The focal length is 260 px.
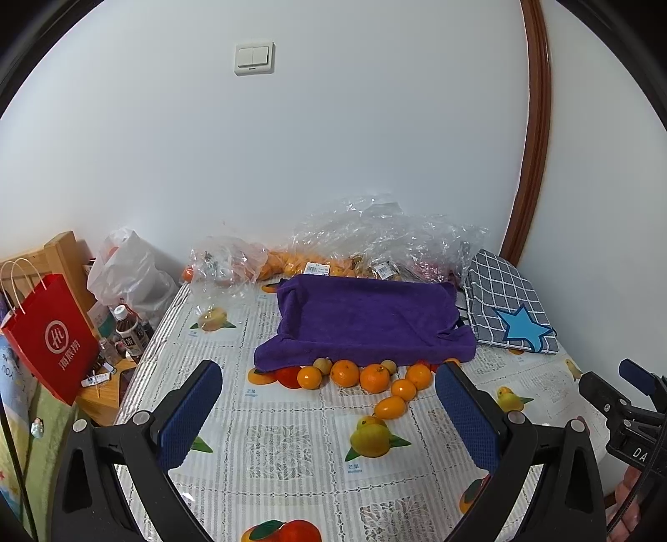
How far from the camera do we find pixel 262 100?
46.0cm

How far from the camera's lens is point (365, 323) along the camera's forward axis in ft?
1.566

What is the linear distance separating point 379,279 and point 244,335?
304 millimetres

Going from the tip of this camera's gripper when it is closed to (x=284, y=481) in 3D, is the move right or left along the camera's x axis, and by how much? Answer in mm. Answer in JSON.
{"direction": "left", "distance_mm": 51}

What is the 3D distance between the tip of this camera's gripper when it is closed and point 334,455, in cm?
21.0

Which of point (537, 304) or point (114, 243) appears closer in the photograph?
point (537, 304)

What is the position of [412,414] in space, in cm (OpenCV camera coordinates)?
(11.5, 17.5, 31.7)

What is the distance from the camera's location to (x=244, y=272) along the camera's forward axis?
0.526 m

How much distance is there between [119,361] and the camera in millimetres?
492

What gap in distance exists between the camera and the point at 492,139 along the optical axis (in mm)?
538

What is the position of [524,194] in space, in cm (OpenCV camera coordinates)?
(61.4, -29.8, 59.6)

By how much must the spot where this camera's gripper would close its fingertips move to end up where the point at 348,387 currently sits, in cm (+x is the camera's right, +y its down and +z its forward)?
(2.7, 10.9, 22.4)

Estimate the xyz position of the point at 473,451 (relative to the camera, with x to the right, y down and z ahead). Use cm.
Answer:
(5.1, 5.7, 6.7)

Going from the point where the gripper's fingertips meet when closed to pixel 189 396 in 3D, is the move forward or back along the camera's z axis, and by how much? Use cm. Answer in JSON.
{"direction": "back", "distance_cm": 5.2}

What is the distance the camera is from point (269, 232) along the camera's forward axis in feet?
2.130

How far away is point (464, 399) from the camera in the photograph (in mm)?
82

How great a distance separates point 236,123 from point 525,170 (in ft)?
2.752

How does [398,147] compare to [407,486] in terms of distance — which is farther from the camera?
[398,147]

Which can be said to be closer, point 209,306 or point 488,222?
point 209,306

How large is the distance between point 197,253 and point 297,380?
35.9cm

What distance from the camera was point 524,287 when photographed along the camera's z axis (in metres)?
0.553

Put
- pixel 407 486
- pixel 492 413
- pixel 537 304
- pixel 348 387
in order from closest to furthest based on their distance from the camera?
pixel 492 413 < pixel 407 486 < pixel 348 387 < pixel 537 304

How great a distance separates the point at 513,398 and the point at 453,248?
361 millimetres

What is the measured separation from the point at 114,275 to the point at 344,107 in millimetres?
675

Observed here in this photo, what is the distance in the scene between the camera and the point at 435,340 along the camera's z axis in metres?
0.434

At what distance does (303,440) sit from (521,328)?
499 millimetres

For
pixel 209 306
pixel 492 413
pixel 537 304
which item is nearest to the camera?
pixel 492 413
